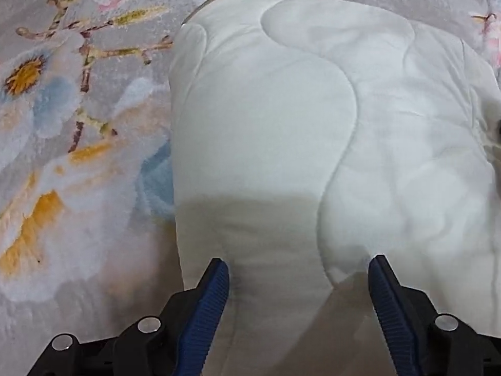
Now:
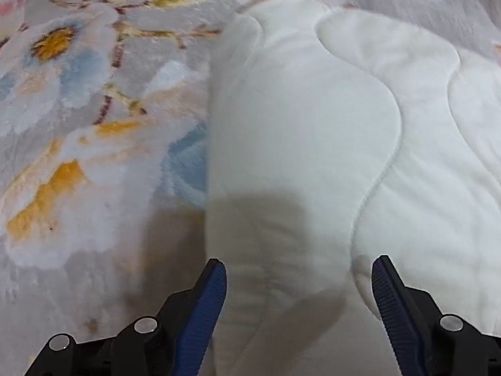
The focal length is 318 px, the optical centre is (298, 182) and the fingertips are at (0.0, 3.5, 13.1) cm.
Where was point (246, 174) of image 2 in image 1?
[203, 178]
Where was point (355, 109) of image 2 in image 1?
[308, 100]
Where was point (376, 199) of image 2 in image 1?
[338, 183]
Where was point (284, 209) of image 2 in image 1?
[244, 207]
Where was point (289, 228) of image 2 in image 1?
[250, 226]
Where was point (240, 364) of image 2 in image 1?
out of view
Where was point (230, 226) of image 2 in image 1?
[196, 234]
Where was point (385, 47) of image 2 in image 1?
[333, 29]
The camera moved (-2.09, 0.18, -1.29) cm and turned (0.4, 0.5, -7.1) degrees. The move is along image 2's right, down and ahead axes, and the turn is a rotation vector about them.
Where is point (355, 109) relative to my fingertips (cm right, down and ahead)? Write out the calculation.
Same point in image 1: (308, 100)
Lens distortion: small
Without the rotation = (308, 100) rotated by (-0.4, -0.5, 7.1) degrees = (315, 104)
Shift in x = 315 − 355 = -40 px
Pixels from centre = 315 − 298 = 17 px
Depth = (focal length × move right − pixels from centre × move ahead) / shift = (318 × (-2.09) − 17 × (-1.29)) / (-40) = (-664.62 − (-21.93)) / (-40) = -642.69 / (-40) = 16.1 cm
Right of the camera ≈ 3.0 cm
Down from the camera ≈ -3.8 cm
Offset = (right, down, depth) − fingertips = (3.0, -3.8, 16.1) − (0.0, 3.5, 13.1) = (3.0, -7.3, 3.0) cm
Between the fingers? no
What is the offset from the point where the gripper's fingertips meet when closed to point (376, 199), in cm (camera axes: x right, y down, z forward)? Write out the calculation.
Same point in image 1: (338, 183)
Lens distortion: small
Without the rotation = (338, 183) rotated by (-0.4, -0.5, 7.1) degrees = (335, 190)
Shift in x = 335 − 376 = -41 px
Pixels from centre = 335 − 298 = 37 px
Depth = (focal length × move right − pixels from centre × move ahead) / shift = (318 × (-2.09) − 37 × (-1.29)) / (-41) = (-664.62 − (-47.73)) / (-41) = -616.89 / (-41) = 15.0 cm
Right of the camera = (x − centre x) × depth / focal length = (376 − 298) × 15.0 / 318 = 3.7 cm
Down from the camera = (y − centre y) × depth / focal length = (199 − 182) × 15.0 / 318 = 0.8 cm
Offset = (right, down, depth) − fingertips = (3.7, 0.8, 15.0) − (0.0, 3.5, 13.1) = (3.7, -2.7, 1.9) cm
Between the fingers? no
